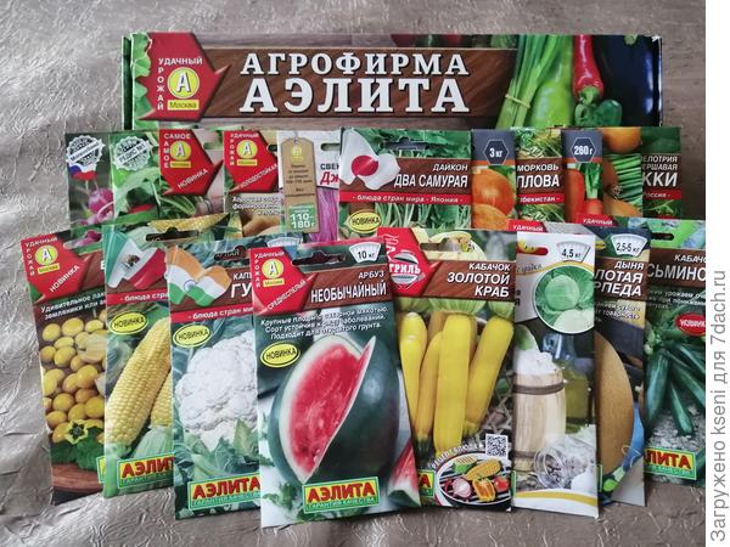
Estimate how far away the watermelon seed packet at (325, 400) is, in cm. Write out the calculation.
Edges: (311, 243), (340, 518)
True size ≈ 15.7 cm
Apparent size = √((340 - 311)² + (518 - 243)²) = 277 px
Focal length ≈ 570 px
Distance from the camera = focal length · true size / apparent size = 570 · 15.7 / 277 = 32.3 cm
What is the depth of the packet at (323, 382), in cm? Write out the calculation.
Edges: (305, 243), (340, 518)
True size ≈ 15.8 cm
Apparent size = √((340 - 305)² + (518 - 243)²) = 277 px
Distance from the camera = focal length · true size / apparent size = 570 · 15.8 / 277 = 32.5 cm
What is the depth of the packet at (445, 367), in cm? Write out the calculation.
Edges: (445, 230), (445, 507)
True size ≈ 15.9 cm
Apparent size = 507 - 230 = 277 px
Distance from the camera = focal length · true size / apparent size = 570 · 15.9 / 277 = 32.7 cm
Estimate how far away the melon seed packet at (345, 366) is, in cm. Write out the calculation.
Edges: (305, 243), (340, 518)
True size ≈ 15.8 cm
Apparent size = √((340 - 305)² + (518 - 243)²) = 277 px
Distance from the camera = focal length · true size / apparent size = 570 · 15.8 / 277 = 32.5 cm
